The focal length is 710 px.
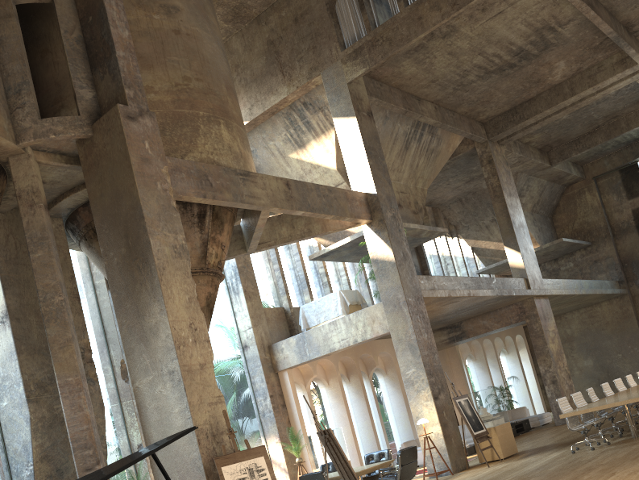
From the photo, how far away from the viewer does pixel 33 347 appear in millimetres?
11563

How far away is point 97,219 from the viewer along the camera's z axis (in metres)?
10.4

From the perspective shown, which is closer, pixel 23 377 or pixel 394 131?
pixel 23 377

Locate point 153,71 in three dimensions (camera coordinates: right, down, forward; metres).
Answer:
(-2.78, -2.77, 12.66)

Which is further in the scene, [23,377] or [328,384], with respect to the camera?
[328,384]

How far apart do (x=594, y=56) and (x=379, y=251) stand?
29.2 feet

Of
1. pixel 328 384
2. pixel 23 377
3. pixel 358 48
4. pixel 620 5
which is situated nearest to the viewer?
pixel 23 377

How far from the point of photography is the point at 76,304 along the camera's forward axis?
1248 cm

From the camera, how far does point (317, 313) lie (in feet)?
58.8

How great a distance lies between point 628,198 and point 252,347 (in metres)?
18.0

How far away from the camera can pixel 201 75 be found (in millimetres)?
13237

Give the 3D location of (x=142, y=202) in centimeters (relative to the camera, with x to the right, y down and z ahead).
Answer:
(-236, -47, 975)

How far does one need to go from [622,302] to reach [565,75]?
37.7 ft

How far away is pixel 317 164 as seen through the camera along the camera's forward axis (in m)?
18.5

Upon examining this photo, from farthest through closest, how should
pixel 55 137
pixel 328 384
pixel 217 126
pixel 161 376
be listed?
pixel 328 384 > pixel 217 126 > pixel 55 137 > pixel 161 376

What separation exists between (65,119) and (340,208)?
240 inches

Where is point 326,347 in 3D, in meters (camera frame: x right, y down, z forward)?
(0.17, 2.56, 16.84)

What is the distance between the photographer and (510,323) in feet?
69.5

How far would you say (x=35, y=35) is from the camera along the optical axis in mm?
12929

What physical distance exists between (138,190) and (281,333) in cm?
960

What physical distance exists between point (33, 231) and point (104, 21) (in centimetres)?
309

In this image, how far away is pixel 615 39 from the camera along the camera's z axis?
17.7 metres
